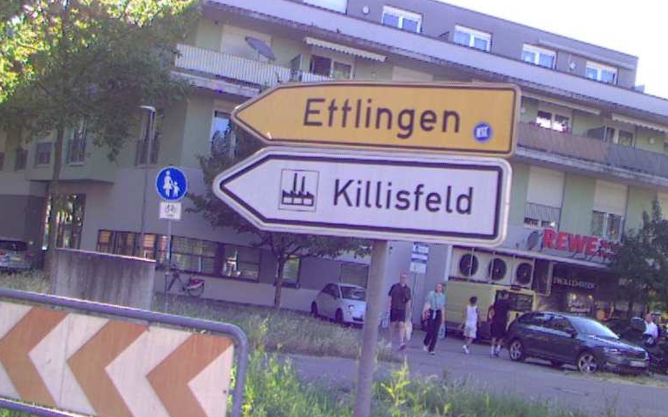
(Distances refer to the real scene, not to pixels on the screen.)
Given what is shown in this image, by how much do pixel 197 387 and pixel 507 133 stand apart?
35122 mm

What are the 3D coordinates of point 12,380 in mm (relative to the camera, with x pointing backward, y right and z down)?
(-4636, -1773, 911)

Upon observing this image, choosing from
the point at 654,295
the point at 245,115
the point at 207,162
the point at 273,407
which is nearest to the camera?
the point at 273,407

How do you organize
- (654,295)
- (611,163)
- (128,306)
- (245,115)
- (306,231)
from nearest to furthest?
(306,231) < (128,306) < (245,115) < (611,163) < (654,295)

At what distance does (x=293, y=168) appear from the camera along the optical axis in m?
4.31

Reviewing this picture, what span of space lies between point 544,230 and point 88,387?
247 cm

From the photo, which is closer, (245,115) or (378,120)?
(245,115)

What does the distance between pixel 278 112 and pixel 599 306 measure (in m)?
21.7

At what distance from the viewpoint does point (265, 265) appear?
1394 inches

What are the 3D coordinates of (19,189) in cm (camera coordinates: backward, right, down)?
(-4667, -1709, -95)

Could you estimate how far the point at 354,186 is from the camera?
13.9 feet

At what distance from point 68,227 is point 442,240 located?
3960 centimetres

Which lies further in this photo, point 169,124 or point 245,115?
point 169,124

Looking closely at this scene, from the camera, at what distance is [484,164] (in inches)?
161

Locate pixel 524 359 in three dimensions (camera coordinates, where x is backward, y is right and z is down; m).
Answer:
(-23.05, 5.18, 3.95)

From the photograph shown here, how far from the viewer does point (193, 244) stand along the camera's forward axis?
3428 centimetres

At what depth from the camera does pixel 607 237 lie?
4225 centimetres

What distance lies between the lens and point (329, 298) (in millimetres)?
31945

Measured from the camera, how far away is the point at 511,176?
4.11 m

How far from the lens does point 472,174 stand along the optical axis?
409 cm

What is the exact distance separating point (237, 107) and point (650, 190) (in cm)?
2101

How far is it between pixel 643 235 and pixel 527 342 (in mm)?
17129

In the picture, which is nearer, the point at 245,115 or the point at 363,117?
the point at 245,115
